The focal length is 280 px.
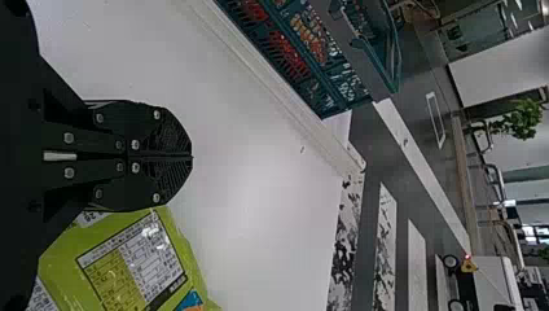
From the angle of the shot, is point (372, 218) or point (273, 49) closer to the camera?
point (273, 49)

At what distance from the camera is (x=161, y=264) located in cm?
21.1

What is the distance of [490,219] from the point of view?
19.955 ft

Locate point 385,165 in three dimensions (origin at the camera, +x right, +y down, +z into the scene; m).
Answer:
(1.103, 0.114, 2.916)

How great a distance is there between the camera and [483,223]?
594.2 cm

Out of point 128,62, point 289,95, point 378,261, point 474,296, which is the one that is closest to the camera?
point 128,62

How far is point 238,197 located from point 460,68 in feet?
31.06

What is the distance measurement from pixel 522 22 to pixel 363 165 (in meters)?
7.27

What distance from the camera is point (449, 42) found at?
24.956 feet

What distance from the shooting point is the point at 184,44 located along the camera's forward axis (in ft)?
1.16

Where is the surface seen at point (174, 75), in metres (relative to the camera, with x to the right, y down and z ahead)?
(-0.124, -0.093, 0.332)

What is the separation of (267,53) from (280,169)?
0.19 m

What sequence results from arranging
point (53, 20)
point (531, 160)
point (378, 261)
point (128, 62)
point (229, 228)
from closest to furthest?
point (53, 20) → point (128, 62) → point (229, 228) → point (378, 261) → point (531, 160)

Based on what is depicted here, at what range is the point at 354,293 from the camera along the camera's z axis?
1.92 m

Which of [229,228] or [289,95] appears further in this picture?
[289,95]

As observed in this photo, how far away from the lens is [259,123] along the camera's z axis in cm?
42.7

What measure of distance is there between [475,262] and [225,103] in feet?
14.15

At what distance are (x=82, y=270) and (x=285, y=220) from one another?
286 millimetres

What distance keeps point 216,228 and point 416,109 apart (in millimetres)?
4836

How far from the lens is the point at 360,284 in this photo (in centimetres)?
201.6

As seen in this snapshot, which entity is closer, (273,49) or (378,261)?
(273,49)

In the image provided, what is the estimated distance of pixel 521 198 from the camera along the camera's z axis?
1125.7 cm

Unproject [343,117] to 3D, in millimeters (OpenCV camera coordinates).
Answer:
(149, -85, 645)
